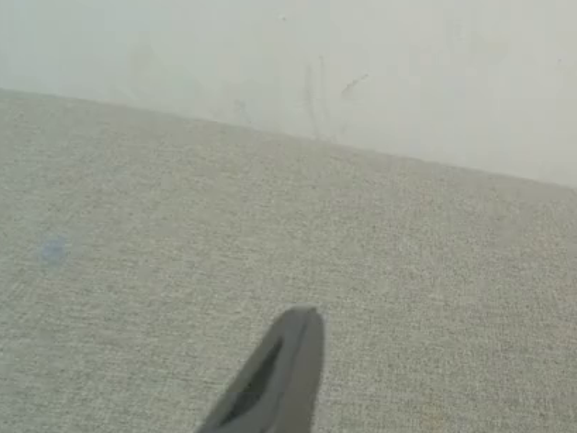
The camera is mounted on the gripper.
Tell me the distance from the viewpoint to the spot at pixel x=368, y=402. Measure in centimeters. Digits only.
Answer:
25.3
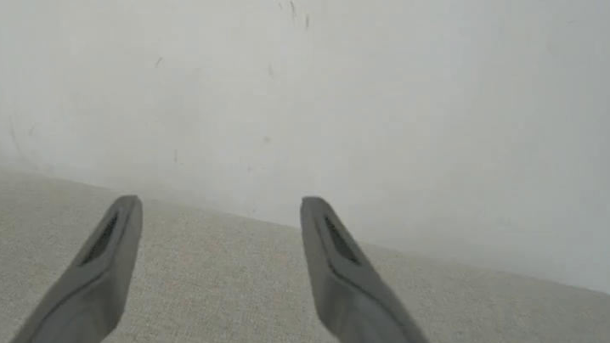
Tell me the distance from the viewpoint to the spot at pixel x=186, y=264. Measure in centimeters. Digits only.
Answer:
33.0
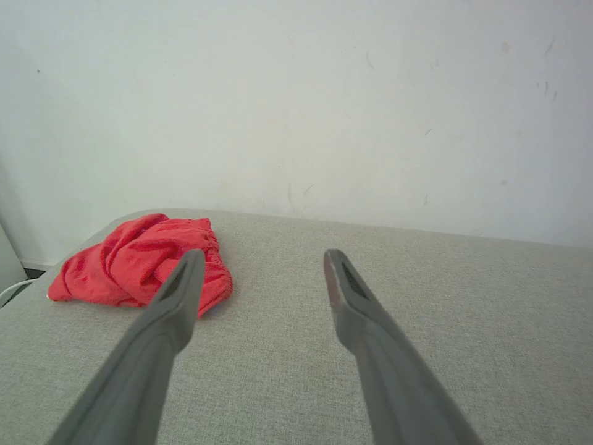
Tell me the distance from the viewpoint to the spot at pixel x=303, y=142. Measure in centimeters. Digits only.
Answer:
58.9
